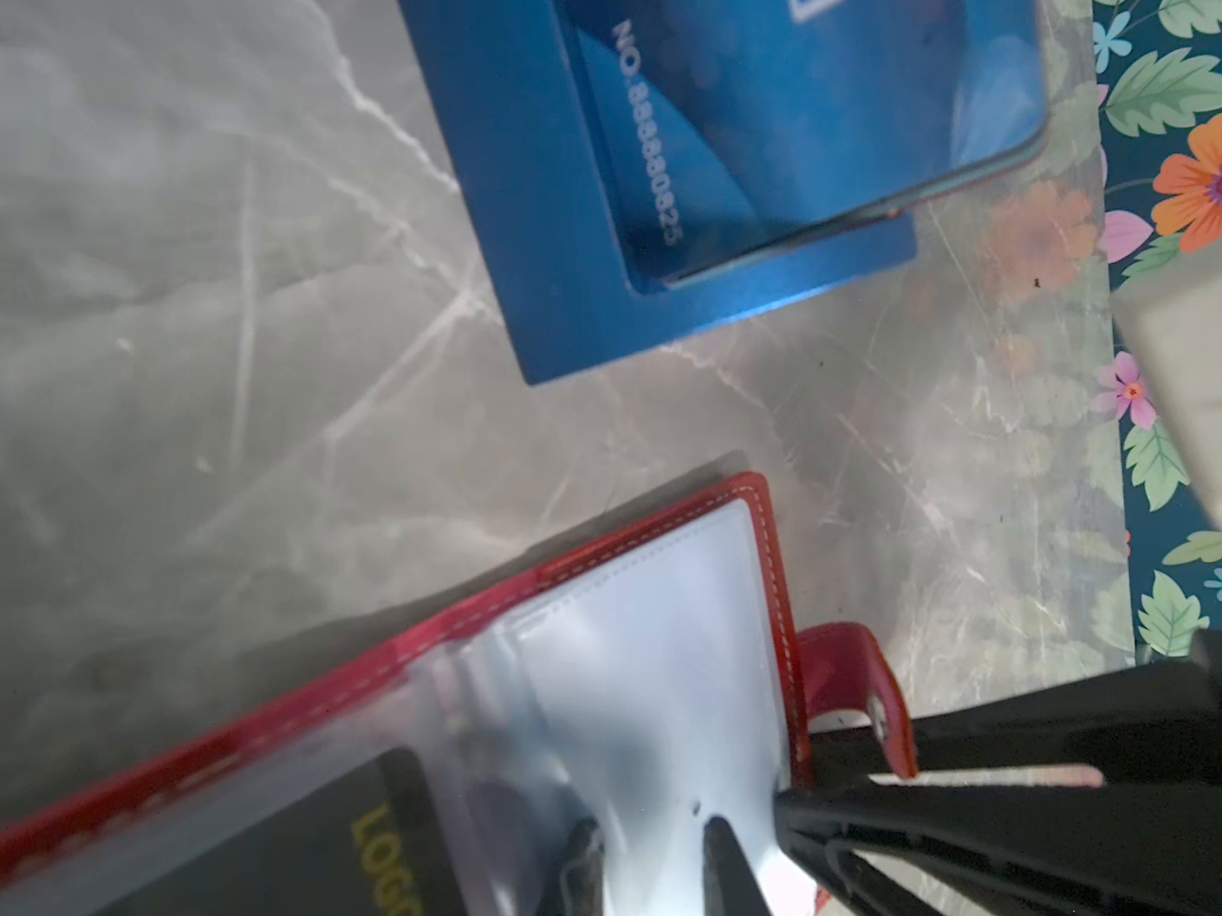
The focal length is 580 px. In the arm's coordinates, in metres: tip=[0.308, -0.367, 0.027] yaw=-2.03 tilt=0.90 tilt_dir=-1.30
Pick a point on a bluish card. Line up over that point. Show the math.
Bluish card: at (784, 115)
Going straight down, the gripper lands at: (627, 825)
Gap right in the picture: about -0.008 m (measured parallel to the ground, though from here the point appears right of the landing spot)
Gap up in the picture: about 0.097 m
Picture right, in the arm's axes = (cos(yaw), sin(yaw)) = (cos(-2.03), sin(-2.03)) = (-0.443, -0.896)
Picture up, in the arm's axes = (-sin(yaw), cos(yaw)) = (0.896, -0.443)
Move = gap right * picture right + gap up * picture up = -0.008 * (-0.443, -0.896) + 0.097 * (0.896, -0.443) = (0.090, -0.036) m
Goal = tip + move = (0.308, -0.367) + (0.090, -0.036) = (0.398, -0.403) m
Distance to move = sqrt(0.090^2 + (-0.036)^2) = 0.097 m
Lined up already (within 0.02 m)? 0.097 >= 0.02, so no
